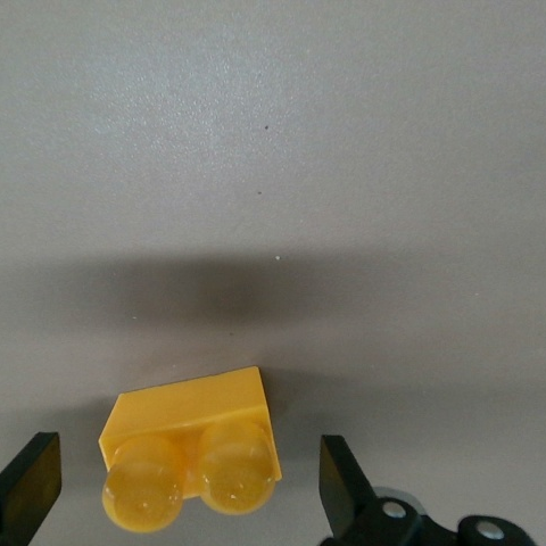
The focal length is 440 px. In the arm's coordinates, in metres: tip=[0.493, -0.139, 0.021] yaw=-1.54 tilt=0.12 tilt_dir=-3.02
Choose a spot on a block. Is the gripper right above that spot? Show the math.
Block: at (189, 438)
Where the gripper would land: (192, 444)
Gap right in the image ≈ -0.001 m
Gap up in the image ≈ 0.006 m
Image right, in the arm's axes = (cos(yaw), sin(yaw)) = (cos(-1.54), sin(-1.54)) = (0.031, -1.000)
Image up, in the arm's axes = (-sin(yaw), cos(yaw)) = (1.000, 0.031)
Move = gap right · image right + gap up · image up = -0.001 · (0.031, -1.000) + 0.006 · (1.000, 0.031) = (0.006, 0.001) m
New position = tip + move = (0.493, -0.139) + (0.006, 0.001) = (0.499, -0.138) m
Distance to move = √(0.006² + 0.001²) = 0.006 m
Lined up (within 0.02 m)? 0.006 < 0.02, so yes
